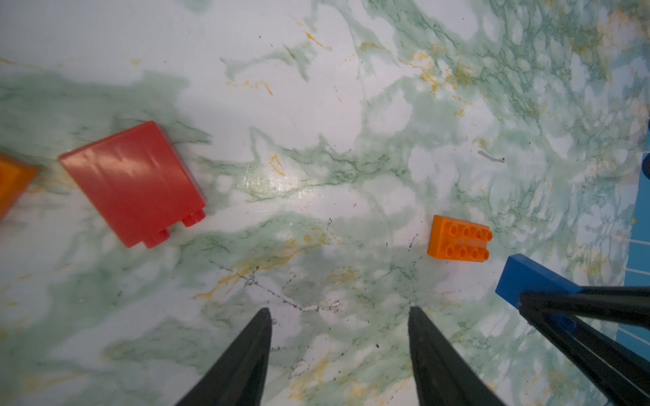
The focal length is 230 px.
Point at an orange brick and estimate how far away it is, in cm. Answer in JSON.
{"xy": [459, 238], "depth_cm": 18.9}
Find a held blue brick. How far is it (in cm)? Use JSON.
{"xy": [528, 282], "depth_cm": 15.9}
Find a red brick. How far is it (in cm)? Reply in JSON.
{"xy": [133, 183], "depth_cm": 9.2}
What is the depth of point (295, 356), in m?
0.143
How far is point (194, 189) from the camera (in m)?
0.100
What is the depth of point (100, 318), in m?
0.100
